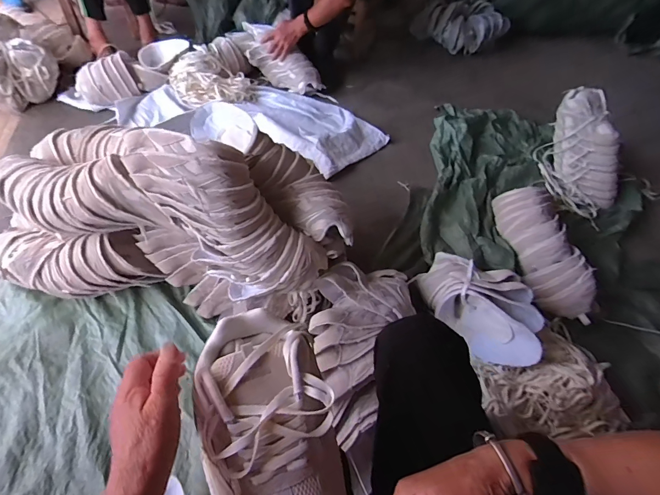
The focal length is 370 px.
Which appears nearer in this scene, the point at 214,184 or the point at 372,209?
the point at 214,184

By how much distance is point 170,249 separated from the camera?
87.9cm

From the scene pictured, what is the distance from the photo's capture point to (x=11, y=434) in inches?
29.60

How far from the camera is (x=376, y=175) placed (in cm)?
135.8

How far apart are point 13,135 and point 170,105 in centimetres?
58.3

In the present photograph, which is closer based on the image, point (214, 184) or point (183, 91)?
point (214, 184)

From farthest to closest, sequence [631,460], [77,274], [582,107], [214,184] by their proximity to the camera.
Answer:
[582,107] > [77,274] > [214,184] > [631,460]

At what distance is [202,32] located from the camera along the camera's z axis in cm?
189.9

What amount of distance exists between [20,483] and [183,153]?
705 mm

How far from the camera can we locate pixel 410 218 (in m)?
1.235

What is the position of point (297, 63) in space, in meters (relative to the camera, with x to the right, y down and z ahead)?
(-0.137, -0.785, 1.563)

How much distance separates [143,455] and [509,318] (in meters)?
0.771

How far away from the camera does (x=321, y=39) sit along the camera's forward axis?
167.9cm

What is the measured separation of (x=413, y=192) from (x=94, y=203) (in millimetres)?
937

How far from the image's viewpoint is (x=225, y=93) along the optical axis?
1.526m

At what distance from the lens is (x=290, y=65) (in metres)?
1.573

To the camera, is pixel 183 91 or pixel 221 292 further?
pixel 183 91

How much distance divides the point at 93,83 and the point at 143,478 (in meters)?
1.597

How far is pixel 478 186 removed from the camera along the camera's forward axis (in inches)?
49.46

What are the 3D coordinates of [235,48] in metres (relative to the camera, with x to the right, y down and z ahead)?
(-0.417, -0.880, 1.619)

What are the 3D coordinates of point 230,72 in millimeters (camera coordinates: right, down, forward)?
(-431, -763, 1593)

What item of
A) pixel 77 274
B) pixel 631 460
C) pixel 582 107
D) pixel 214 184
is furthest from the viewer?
pixel 582 107

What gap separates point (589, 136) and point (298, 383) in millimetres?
1487
